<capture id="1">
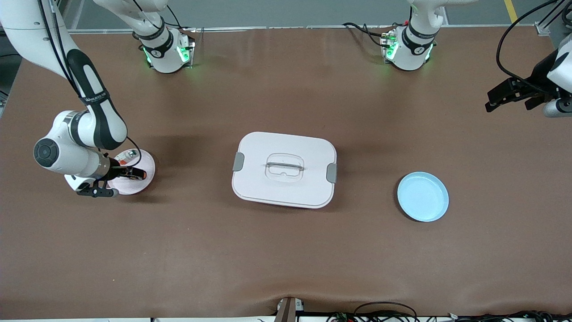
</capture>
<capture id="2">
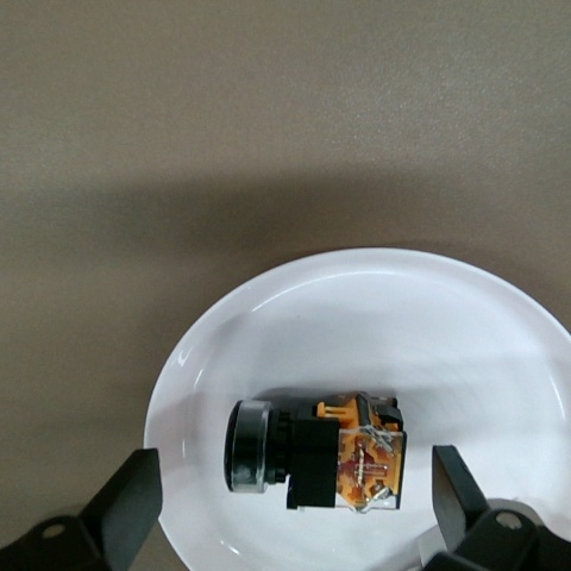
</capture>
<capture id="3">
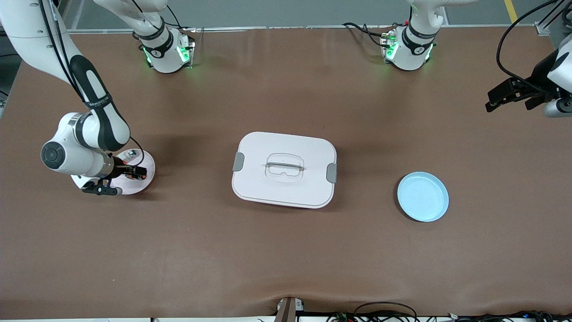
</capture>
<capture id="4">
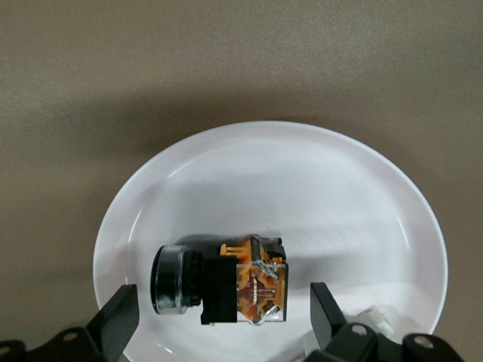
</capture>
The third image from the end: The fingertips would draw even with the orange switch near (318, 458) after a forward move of 0.5 cm.
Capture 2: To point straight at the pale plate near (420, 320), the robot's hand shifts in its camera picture up.
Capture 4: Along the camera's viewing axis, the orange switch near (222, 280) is 14.1 cm out.
